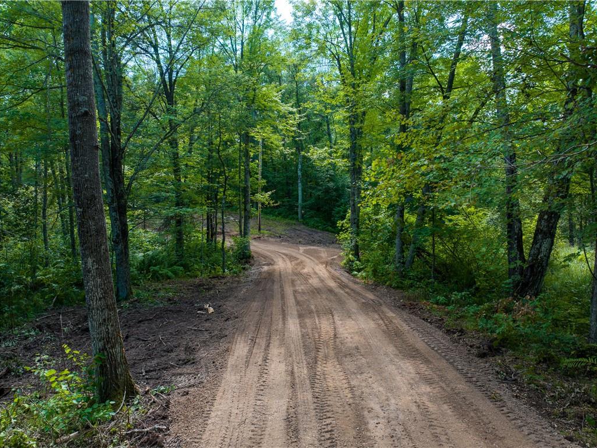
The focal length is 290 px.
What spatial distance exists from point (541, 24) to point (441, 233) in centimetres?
651

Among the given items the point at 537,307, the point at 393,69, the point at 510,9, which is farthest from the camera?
the point at 393,69

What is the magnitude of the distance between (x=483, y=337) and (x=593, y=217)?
2909 millimetres

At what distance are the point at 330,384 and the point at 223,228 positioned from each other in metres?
10.8

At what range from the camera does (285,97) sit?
33.1m

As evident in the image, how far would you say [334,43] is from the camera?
1571 cm

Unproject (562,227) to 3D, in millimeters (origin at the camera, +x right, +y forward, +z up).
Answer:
(8368, 9191, -105)

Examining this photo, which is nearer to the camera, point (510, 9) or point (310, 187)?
point (510, 9)

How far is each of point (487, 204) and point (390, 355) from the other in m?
4.36

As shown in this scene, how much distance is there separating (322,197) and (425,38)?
25.5 m

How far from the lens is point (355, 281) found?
1195 cm

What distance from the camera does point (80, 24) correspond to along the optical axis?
381cm

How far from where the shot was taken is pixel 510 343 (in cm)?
543

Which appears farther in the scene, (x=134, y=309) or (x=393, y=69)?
(x=393, y=69)

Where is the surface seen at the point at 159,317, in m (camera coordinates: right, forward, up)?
(-3.82, 7.97, -2.57)

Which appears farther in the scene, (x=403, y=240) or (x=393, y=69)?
(x=403, y=240)

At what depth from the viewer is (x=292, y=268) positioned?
1498cm

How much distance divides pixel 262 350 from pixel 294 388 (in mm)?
1429

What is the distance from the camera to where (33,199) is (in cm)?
957

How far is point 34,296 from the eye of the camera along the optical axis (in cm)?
869

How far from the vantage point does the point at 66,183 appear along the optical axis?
1189cm

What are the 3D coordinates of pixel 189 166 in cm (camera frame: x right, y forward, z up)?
(-550, 1452, 286)

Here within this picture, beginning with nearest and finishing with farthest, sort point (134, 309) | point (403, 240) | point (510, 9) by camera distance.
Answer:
point (510, 9)
point (134, 309)
point (403, 240)
